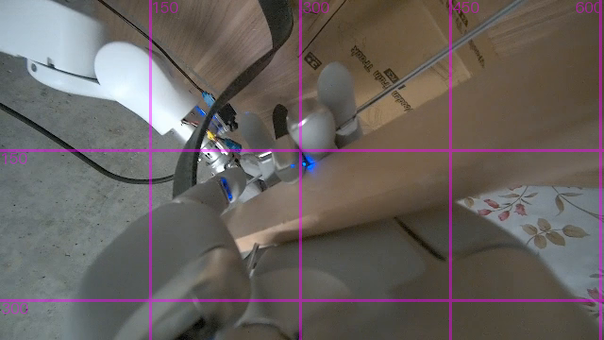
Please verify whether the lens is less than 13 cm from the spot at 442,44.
No.
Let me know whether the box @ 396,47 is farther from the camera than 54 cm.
No.
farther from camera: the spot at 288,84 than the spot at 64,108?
No.
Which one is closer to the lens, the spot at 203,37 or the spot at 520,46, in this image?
The spot at 520,46 is closer to the camera.
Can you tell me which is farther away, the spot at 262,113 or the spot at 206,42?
The spot at 262,113, I'd say.
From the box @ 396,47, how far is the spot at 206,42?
Around 37.9 cm, point to point.
